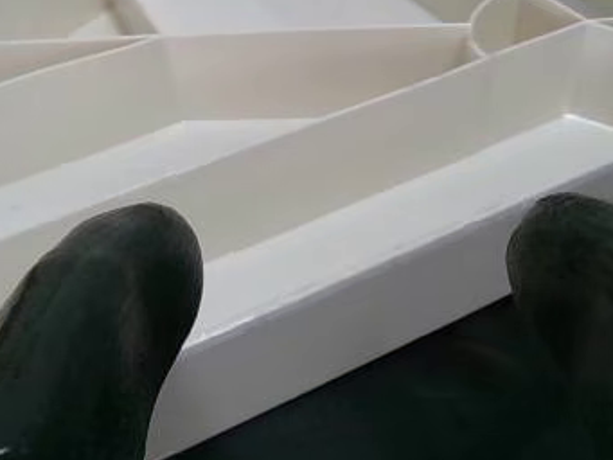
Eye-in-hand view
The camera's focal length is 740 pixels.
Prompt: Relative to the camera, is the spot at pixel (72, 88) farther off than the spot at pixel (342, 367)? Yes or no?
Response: yes

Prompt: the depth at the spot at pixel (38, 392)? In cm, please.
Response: 6 cm

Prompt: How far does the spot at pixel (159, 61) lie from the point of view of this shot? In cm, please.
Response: 22 cm

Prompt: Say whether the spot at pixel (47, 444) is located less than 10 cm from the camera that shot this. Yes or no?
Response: yes

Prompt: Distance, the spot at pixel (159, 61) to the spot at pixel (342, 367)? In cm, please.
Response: 12 cm

